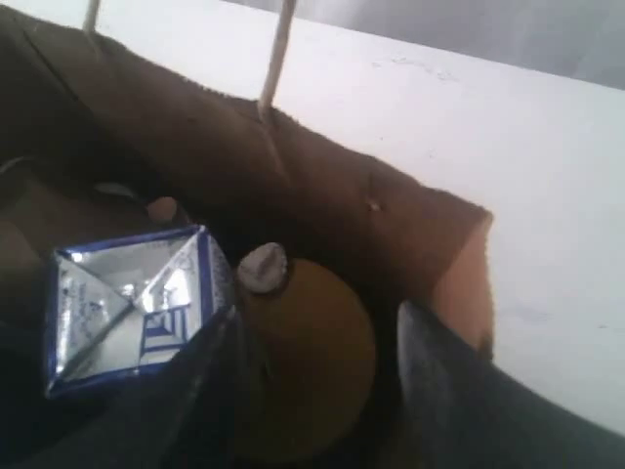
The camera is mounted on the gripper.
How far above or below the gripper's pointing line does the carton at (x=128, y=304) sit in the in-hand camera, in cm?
Up: 0.6 centimetres

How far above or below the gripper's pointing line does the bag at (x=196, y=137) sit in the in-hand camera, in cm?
Up: 3.6 centimetres

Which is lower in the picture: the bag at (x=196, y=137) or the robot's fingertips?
The robot's fingertips

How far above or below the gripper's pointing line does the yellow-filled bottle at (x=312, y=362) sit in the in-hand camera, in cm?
Down: 6.0 centimetres

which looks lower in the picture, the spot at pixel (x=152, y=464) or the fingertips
The spot at pixel (x=152, y=464)

